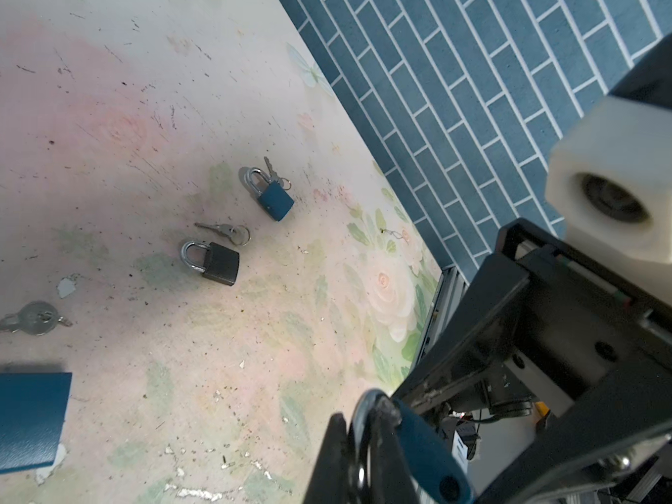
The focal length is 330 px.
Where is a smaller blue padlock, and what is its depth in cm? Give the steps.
Location: (275, 200)
Edge pixels: (252, 168), (289, 210)
Apparent span = sqrt((289 - 252)^2 + (210 - 168)^2) = 56 px
Actual span: about 6.5 cm
Depth = focal length * actual span / apparent span = 330 * 6.5 / 56 = 38.3 cm
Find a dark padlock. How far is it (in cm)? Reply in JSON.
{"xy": [222, 259], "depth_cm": 30.7}
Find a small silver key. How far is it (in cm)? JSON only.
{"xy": [38, 317], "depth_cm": 20.4}
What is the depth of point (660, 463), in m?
0.114
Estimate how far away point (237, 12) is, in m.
0.505
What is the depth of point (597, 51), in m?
0.536
